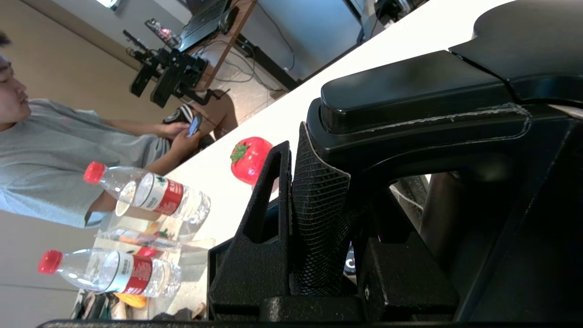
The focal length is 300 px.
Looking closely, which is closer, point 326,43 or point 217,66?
point 217,66

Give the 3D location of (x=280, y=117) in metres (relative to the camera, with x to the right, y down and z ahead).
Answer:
(-0.020, -0.087, 0.517)

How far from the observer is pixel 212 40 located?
3.624ft

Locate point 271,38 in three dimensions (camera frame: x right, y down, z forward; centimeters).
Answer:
(-11.9, -74.4, 169.6)

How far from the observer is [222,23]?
1.048m

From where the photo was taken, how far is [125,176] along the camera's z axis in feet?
1.567

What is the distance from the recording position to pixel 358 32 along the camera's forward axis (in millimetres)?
1699

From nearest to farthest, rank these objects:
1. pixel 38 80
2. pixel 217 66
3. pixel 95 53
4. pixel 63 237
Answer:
pixel 217 66 → pixel 63 237 → pixel 38 80 → pixel 95 53

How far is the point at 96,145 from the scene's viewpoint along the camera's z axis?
0.989m

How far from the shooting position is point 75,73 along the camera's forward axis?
2293 millimetres

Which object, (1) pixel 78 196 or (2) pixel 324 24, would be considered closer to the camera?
(1) pixel 78 196

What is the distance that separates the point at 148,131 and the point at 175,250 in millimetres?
828

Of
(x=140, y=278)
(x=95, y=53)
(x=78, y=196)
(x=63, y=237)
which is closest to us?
(x=140, y=278)

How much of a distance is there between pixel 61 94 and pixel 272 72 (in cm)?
173.7

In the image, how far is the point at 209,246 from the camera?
512mm

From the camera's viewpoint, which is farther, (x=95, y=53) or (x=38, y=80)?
(x=95, y=53)

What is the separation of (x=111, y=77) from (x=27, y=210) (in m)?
2.082

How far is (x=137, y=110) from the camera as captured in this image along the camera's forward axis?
2561 millimetres

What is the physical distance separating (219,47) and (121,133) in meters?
0.484

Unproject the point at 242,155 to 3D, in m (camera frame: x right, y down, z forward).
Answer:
(-0.075, -0.018, 0.447)

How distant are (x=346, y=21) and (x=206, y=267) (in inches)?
62.09

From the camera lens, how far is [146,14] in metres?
3.194

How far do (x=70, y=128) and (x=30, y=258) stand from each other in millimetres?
1017
